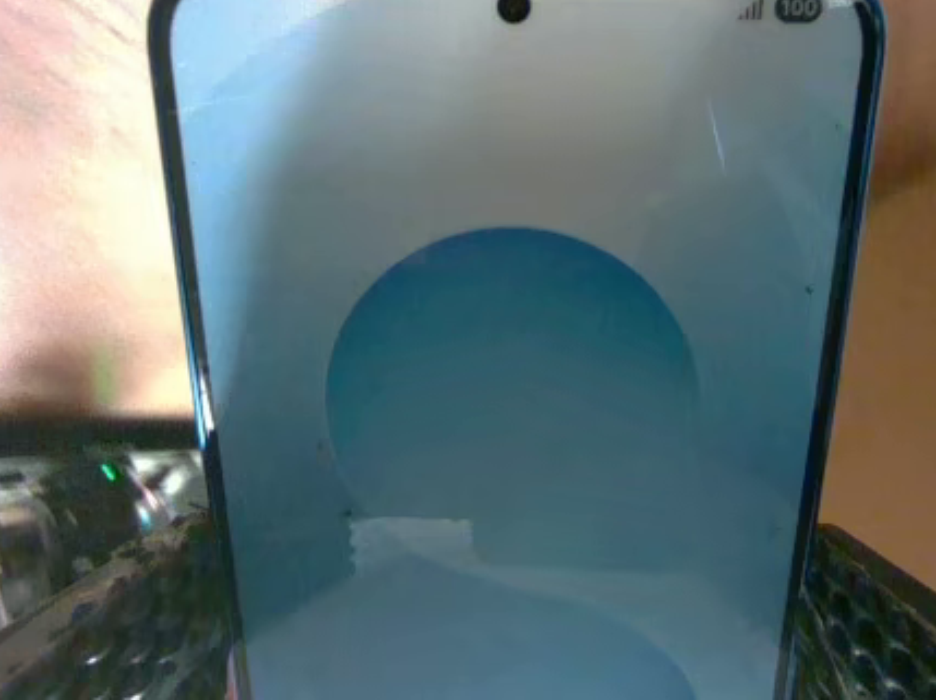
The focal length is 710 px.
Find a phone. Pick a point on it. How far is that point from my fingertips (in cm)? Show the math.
Where the fingertips would meet: at (520, 559), depth ≈ 9.5 cm
Phone: at (518, 147), depth ≈ 7.8 cm
Forward = object depth - fingertip depth = 7.8 - 9.5 = -1.7 cm
Right of the fingertips ≈ 0.0 cm
Down from the fingertips ≈ -5.2 cm
Straight-line distance = √(forward² + right² + down²) = √((-1.7)² + 0.0² + (-5.2)²) = 5.5 cm
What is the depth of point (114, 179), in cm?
30.8
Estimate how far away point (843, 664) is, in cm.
8.4
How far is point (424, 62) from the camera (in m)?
0.076
